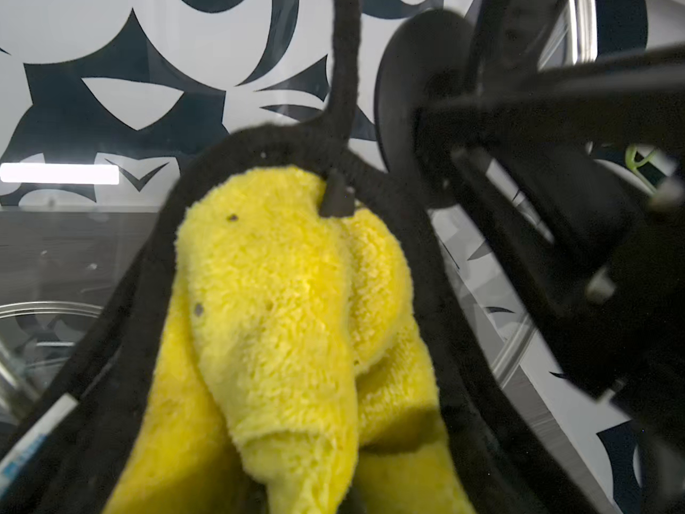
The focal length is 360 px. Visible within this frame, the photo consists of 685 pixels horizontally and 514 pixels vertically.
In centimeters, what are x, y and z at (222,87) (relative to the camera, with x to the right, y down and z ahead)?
(-16.2, -21.3, 46.4)

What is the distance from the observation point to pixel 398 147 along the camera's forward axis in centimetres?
11.0

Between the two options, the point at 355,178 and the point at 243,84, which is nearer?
the point at 355,178

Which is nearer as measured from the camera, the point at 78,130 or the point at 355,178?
the point at 355,178

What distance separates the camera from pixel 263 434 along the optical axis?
2.71 inches

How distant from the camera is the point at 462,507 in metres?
0.078

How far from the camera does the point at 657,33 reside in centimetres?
51.7

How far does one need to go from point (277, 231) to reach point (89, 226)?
519 millimetres

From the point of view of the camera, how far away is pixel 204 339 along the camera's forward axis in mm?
75

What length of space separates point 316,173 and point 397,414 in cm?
5.7

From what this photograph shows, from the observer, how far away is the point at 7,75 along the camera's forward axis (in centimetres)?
35.1

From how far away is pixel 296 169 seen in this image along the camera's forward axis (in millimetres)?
86

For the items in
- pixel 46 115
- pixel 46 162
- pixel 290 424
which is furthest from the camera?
pixel 46 162

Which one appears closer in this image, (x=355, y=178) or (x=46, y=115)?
(x=355, y=178)

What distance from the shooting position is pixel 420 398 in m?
0.089

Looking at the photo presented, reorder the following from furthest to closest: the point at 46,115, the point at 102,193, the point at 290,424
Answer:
the point at 102,193
the point at 46,115
the point at 290,424

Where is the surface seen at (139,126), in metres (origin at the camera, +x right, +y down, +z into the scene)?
(-0.275, -0.165, 0.450)

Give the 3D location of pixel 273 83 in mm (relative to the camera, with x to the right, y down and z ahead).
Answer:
(-99, -226, 493)

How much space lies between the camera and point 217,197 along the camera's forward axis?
80 millimetres

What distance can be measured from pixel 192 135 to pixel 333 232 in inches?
19.20

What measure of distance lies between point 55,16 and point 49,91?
0.263ft

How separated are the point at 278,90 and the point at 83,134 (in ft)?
0.874

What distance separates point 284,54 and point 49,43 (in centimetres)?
27.1
